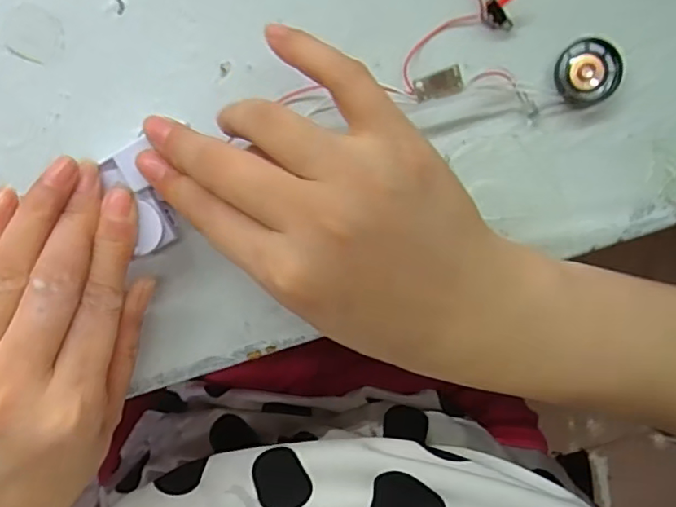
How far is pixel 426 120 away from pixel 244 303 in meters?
0.11

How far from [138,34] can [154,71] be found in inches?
0.64

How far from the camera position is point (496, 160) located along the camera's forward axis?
245 mm

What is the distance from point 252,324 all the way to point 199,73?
0.11 m

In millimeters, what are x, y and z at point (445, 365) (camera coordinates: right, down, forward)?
(38, 40, 206)

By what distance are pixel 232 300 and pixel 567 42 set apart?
177 mm

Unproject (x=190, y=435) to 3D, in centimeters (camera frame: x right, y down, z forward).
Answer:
(-9.7, 12.0, 37.9)

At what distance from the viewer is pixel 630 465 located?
92.9cm

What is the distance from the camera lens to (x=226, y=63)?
0.795ft

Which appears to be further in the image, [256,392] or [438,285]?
[256,392]

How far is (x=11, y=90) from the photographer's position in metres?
0.25

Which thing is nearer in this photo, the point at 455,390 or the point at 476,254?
the point at 476,254

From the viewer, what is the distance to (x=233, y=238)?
193mm

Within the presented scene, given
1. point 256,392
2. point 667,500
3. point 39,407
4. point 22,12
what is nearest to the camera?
point 39,407

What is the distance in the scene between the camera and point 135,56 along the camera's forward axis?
0.24 m

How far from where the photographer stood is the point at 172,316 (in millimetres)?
258

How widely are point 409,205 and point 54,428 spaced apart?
139 millimetres

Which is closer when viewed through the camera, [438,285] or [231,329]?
[438,285]

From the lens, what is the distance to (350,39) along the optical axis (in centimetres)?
24.0

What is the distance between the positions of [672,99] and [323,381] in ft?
0.78

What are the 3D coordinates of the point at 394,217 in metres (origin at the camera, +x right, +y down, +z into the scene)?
(0.018, -0.011, 0.183)

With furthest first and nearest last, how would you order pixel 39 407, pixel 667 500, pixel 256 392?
pixel 667 500 > pixel 256 392 > pixel 39 407

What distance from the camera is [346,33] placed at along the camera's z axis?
9.44 inches
